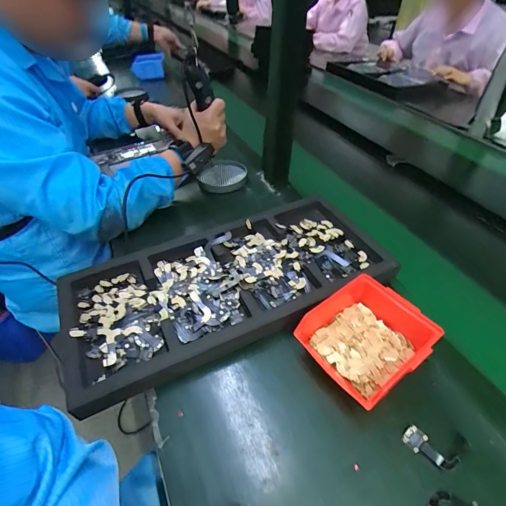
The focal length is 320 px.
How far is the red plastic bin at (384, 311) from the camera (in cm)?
40.7
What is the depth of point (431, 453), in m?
0.341
